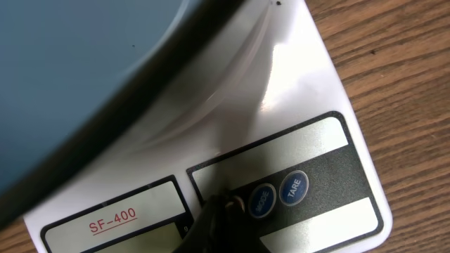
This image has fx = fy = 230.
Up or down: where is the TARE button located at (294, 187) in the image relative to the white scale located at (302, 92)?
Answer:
down
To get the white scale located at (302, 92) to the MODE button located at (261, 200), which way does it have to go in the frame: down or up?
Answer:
down
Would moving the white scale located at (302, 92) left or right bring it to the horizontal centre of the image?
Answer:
left
